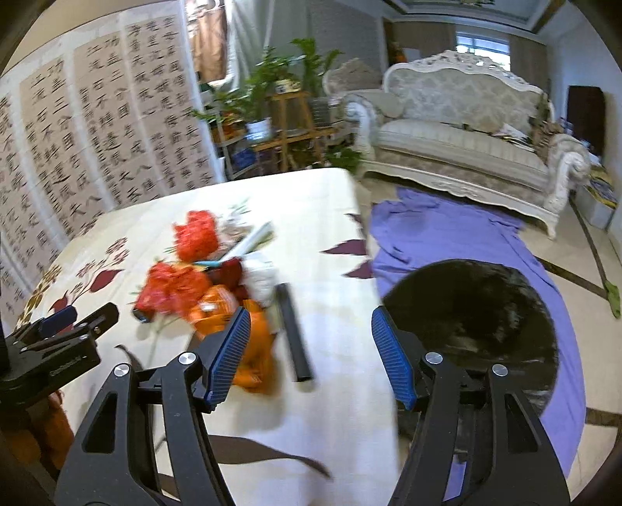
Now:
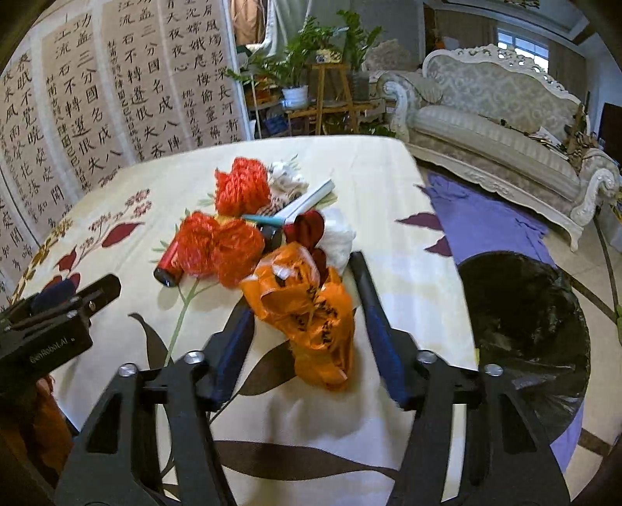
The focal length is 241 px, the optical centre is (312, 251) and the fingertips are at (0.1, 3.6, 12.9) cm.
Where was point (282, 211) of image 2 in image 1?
[228, 254]
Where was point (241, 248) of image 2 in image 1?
[192, 289]
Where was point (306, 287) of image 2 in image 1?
[223, 316]
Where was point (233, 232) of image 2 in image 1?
[185, 277]
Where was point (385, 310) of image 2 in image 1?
[303, 329]
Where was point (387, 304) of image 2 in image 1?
[305, 325]
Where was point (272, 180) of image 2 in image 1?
[223, 227]
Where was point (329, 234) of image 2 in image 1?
[252, 273]
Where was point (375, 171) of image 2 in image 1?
[312, 205]
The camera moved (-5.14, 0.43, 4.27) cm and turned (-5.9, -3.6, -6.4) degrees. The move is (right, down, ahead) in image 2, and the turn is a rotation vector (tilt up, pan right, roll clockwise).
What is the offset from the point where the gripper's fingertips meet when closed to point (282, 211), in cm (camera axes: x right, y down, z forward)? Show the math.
Same point in image 1: (228, 254)
Lens distortion: too large to triangulate
Depth ≈ 23.7 cm
Right of the camera = (x - centre x) × depth / focal length = (282 - 312) × 23.7 / 241 = -3.0 cm
Down from the camera = (y - centre y) × depth / focal length = (211 - 251) × 23.7 / 241 = -3.9 cm
From the fingertips = (right, down, depth) - fingertips = (-3.0, -3.9, 23.7) - (0.1, 3.6, 12.9) = (-3.1, -7.5, 10.8) cm
Would the fingertips close on that exact spot? no
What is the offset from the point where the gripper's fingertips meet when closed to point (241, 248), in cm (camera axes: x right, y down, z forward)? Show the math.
Same point in image 1: (192, 289)
Lens distortion: too large to triangulate
Depth ≈ 17.2 cm
Right of the camera ≈ -5.2 cm
Down from the camera ≈ -0.3 cm
From the fingertips = (right, down, depth) - fingertips = (-5.2, -0.3, 17.2) - (0.1, 3.6, 12.9) = (-5.3, -3.9, 4.3) cm
Would the fingertips close on that exact spot? no
